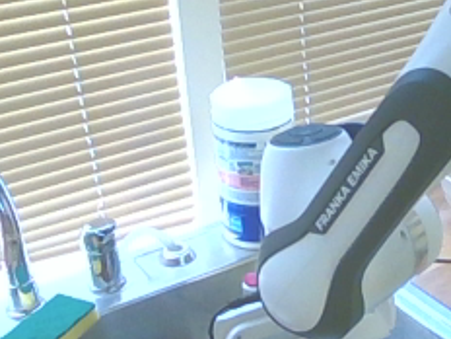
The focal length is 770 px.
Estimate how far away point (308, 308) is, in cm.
59.0
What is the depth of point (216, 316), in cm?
73.8
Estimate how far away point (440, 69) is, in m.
0.51
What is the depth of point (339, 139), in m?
0.70
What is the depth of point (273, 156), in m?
0.70
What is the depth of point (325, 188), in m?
0.57
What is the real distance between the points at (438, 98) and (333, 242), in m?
0.14
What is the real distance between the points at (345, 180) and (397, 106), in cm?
7.0
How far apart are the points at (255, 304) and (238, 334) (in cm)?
3.3
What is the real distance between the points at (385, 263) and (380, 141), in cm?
13.4
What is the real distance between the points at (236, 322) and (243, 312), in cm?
1.3
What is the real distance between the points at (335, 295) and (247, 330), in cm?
18.9
